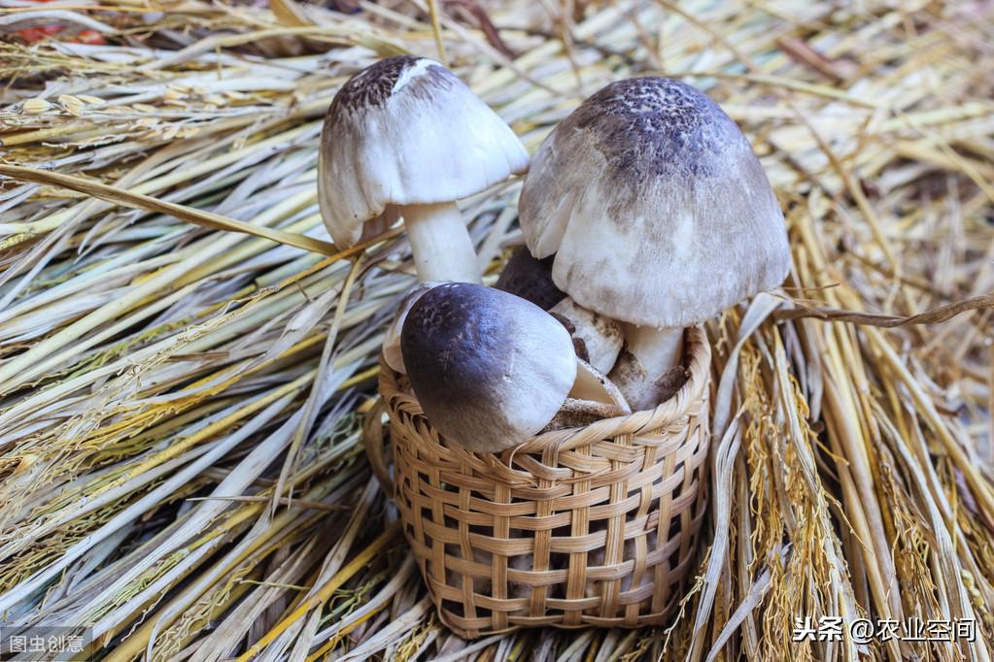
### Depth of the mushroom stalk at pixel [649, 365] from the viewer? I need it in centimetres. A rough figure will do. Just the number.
35

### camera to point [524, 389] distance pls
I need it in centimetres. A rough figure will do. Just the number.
30

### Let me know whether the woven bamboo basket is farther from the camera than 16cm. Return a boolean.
True

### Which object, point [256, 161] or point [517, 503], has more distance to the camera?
point [256, 161]

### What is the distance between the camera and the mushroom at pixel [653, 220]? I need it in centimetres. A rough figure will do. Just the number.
31

